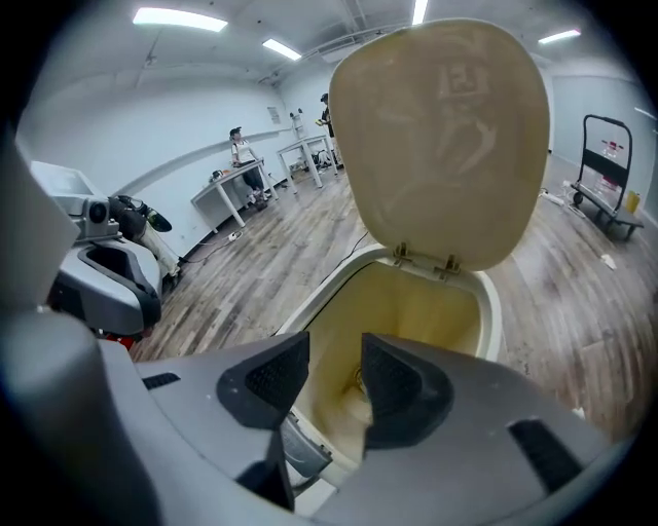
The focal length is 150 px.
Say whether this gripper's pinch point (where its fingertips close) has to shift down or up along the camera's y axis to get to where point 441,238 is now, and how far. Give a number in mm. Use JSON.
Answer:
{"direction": "up", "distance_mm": 74}

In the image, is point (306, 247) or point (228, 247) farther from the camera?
point (228, 247)

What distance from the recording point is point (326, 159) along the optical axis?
424.5 cm

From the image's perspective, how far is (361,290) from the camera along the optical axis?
0.238 m

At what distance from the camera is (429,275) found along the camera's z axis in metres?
0.186

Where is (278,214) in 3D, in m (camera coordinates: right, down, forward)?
(-0.731, -0.579, 1.961)

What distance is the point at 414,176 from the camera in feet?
0.410

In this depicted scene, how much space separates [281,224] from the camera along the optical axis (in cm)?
162.8

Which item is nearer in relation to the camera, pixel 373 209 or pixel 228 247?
pixel 373 209

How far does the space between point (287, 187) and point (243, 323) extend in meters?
3.331

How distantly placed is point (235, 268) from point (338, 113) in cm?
139.3

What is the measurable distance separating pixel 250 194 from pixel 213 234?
106.0cm

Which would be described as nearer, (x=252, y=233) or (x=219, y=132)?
(x=252, y=233)

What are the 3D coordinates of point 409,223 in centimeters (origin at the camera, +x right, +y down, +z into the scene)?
(8.9, -4.0, 16.7)

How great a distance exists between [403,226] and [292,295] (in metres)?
0.727

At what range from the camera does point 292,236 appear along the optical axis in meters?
1.311

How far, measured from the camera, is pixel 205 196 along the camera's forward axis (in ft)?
7.329

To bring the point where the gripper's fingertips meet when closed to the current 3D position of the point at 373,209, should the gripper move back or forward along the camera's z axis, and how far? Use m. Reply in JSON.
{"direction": "forward", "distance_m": 0.079}

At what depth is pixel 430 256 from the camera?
0.180 metres

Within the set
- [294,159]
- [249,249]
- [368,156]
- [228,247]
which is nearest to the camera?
[368,156]

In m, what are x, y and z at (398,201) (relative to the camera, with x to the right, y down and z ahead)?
(0.071, -0.061, 0.157)

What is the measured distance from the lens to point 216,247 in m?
1.840

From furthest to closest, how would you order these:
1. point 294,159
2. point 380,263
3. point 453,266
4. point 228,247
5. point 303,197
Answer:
point 294,159
point 303,197
point 228,247
point 380,263
point 453,266

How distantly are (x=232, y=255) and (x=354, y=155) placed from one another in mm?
1663

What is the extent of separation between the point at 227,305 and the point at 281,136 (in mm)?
5088

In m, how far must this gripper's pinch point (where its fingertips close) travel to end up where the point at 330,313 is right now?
0.115

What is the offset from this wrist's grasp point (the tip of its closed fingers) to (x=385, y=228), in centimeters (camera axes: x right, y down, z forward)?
(7.5, -9.1, 9.1)
